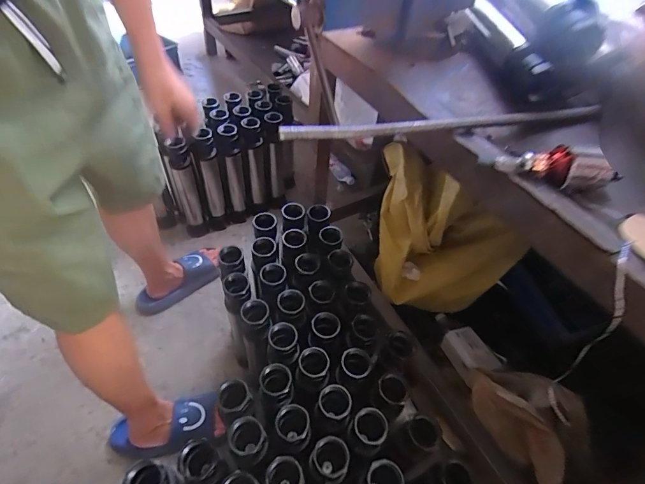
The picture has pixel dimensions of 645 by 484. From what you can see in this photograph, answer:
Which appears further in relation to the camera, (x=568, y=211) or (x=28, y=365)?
(x=28, y=365)

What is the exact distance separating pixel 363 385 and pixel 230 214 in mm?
821

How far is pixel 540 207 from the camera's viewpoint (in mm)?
438

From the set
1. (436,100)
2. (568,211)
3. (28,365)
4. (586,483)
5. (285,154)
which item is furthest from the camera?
(285,154)

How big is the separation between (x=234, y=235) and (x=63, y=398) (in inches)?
25.56

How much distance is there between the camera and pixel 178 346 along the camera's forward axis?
1.04m

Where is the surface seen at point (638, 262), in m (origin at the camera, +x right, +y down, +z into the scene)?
(0.328, 0.022, 0.389)

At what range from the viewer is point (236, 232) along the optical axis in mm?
1306

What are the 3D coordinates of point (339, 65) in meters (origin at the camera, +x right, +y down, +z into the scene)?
(0.031, -0.326, 0.690)

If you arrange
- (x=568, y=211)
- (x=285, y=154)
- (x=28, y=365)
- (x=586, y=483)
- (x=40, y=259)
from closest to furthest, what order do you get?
(x=568, y=211)
(x=40, y=259)
(x=586, y=483)
(x=28, y=365)
(x=285, y=154)

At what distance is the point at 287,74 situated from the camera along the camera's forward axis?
1.90 m

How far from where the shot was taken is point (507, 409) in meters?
0.77

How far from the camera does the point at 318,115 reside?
0.83 metres

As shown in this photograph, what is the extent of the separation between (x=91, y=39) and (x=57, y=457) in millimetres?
881

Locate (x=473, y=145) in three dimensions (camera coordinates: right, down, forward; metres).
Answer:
(0.199, -0.128, 0.495)

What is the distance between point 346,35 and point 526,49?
1.054 ft

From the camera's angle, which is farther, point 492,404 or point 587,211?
point 492,404

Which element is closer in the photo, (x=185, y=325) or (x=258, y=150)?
(x=185, y=325)

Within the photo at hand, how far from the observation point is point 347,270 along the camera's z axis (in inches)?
31.69

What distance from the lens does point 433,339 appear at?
103.6cm

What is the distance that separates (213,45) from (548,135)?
6.904ft

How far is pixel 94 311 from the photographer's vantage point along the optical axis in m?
0.56

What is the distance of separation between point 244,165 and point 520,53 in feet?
2.78
